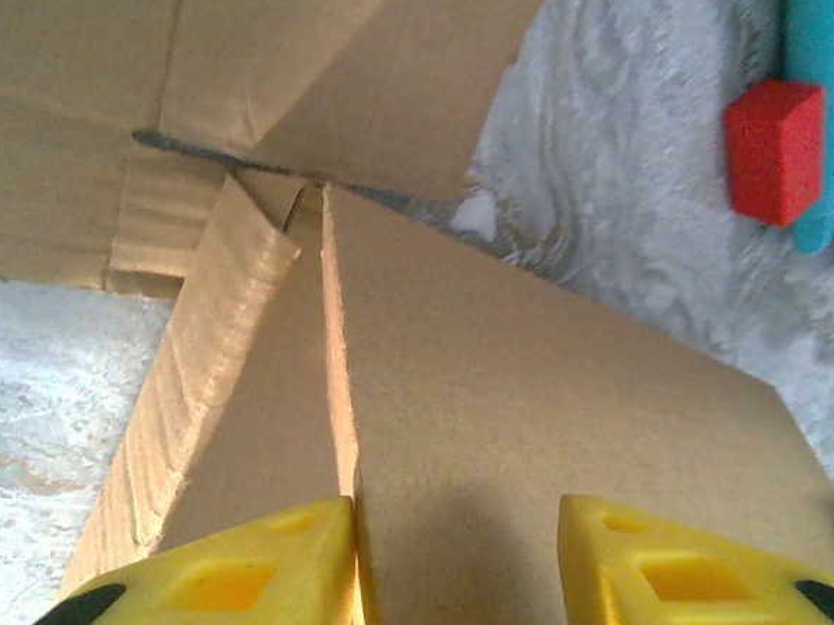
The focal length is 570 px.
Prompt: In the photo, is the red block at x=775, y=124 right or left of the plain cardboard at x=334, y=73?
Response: right

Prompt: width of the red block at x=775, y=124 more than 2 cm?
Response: Yes.

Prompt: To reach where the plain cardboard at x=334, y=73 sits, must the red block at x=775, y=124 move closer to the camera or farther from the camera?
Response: closer

